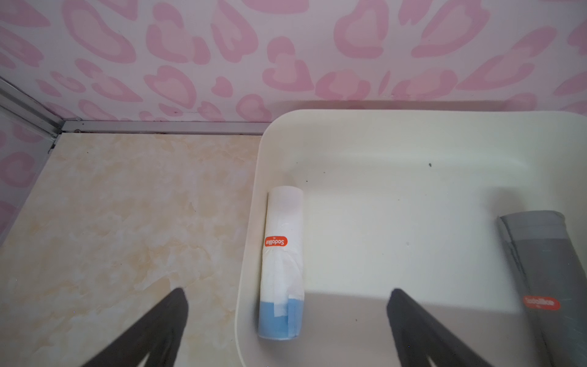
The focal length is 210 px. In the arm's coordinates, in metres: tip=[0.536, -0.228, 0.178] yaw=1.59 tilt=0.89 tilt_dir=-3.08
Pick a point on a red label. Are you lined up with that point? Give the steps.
Red label: at (276, 240)
Going straight down, the gripper lands at: (294, 288)
Error right in the picture ≈ -0.018 m
Error up in the picture ≈ 0.045 m
Picture right, in the arm's axes = (cos(yaw), sin(yaw)) = (cos(1.59), sin(1.59)) = (-0.019, 1.000)
Picture up, in the arm's axes = (-sin(yaw), cos(yaw)) = (-1.000, -0.019)
Move = error right * picture right + error up * picture up = -0.018 * (-0.019, 1.000) + 0.045 * (-1.000, -0.019) = (-0.045, -0.019) m
Goal = tip + move = (0.536, -0.228) + (-0.045, -0.019) = (0.491, -0.247) m
Distance to move = sqrt((-0.045)^2 + (-0.019)^2) = 0.049 m
Lined up (within 0.02 m)? 0.049 >= 0.02, so no
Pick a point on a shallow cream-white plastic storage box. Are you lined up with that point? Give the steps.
Shallow cream-white plastic storage box: at (408, 181)
Going straight down, the gripper lands at: (294, 288)
Error right in the picture ≈ 0.155 m
Error up in the picture ≈ 0.120 m
Picture right, in the arm's axes = (cos(yaw), sin(yaw)) = (cos(1.59), sin(1.59)) = (-0.019, 1.000)
Picture up, in the arm's axes = (-sin(yaw), cos(yaw)) = (-1.000, -0.019)
Move = error right * picture right + error up * picture up = 0.155 * (-0.019, 1.000) + 0.120 * (-1.000, -0.019) = (-0.123, 0.153) m
Goal = tip + move = (0.536, -0.228) + (-0.123, 0.153) = (0.413, -0.075) m
Distance to move = sqrt((-0.123)^2 + 0.153^2) = 0.196 m
Lined up (within 0.02 m)? 0.196 >= 0.02, so no
